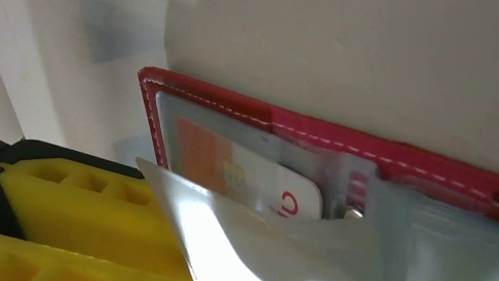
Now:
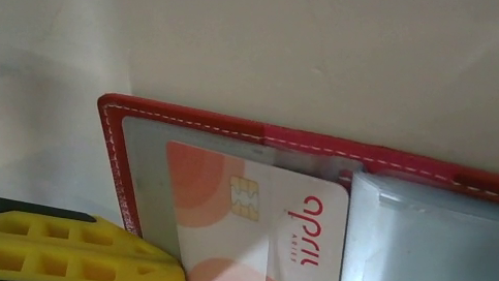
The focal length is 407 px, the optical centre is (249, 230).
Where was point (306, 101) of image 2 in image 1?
[317, 79]
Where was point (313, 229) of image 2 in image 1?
moved
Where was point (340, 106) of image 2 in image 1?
[354, 86]
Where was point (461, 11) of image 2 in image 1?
out of view
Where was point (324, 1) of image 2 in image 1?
out of view
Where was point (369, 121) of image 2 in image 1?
[388, 107]
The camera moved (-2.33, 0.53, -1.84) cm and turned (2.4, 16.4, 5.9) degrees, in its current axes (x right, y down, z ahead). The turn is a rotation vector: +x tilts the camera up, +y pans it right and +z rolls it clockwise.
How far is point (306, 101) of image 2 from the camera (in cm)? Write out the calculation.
Match in image 1: (317, 79)
Lens distortion: small
With the camera's turn undone = (317, 79) rotated by (-2.4, -16.4, -5.9) degrees = (185, 98)
Shift in x = 185 - 306 = -121 px
Pixels from centre = 185 - 249 = -64 px
Depth = (focal length × move right - pixels from centre × move ahead) / shift = (407 × (-2.33) - (-64) × (-1.84)) / (-121) = (-948.31 - 117.76) / (-121) = -1066.07 / (-121) = 8.8 cm
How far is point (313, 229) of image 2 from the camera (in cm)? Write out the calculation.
Match in image 1: it moved, so can't triangulate
Estimated depth ≈ 9.6 cm
